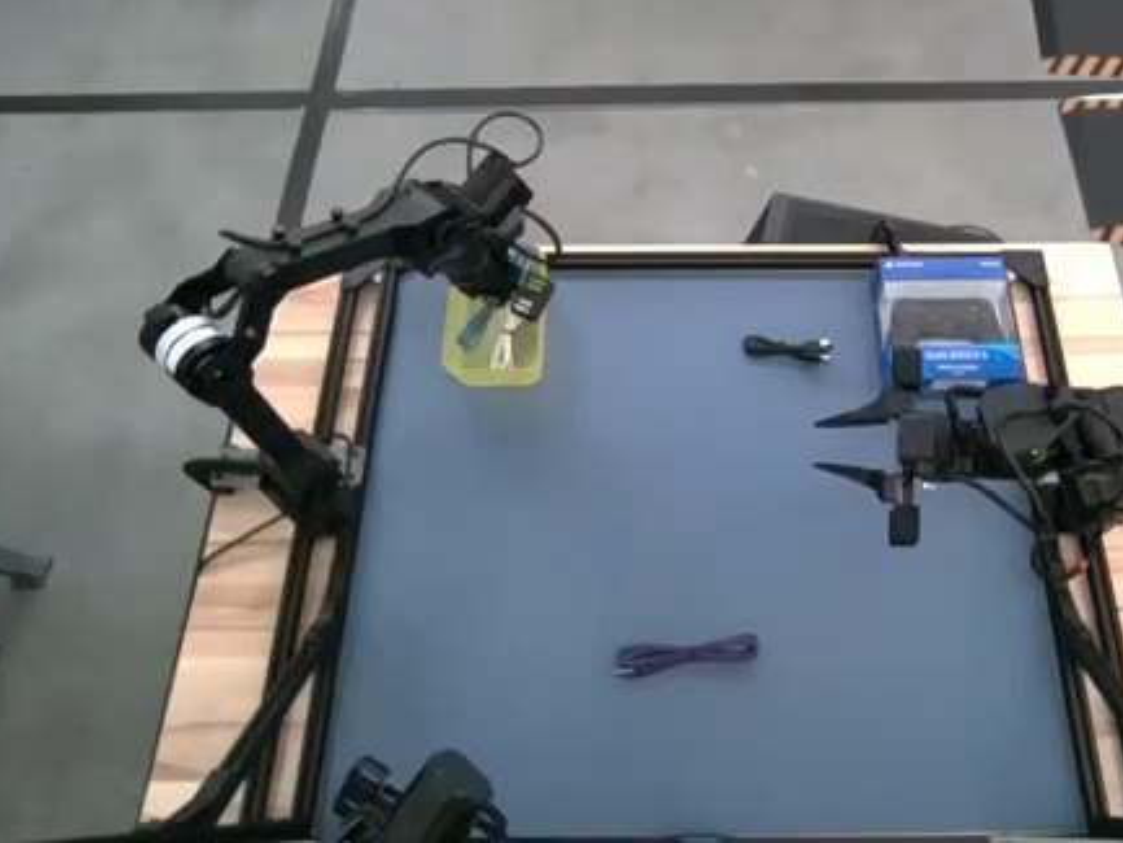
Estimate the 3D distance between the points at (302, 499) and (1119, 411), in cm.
83.7
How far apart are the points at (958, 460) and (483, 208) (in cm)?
55.0
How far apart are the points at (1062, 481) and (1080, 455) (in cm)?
25.9
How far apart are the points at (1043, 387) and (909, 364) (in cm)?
12.3
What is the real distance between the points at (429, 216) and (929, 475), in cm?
53.1
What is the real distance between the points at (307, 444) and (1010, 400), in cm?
72.6
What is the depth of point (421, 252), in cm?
83.1
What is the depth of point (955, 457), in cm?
72.1
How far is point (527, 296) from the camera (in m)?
0.989
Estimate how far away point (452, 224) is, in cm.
83.4
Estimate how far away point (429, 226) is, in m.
0.816
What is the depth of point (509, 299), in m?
0.990
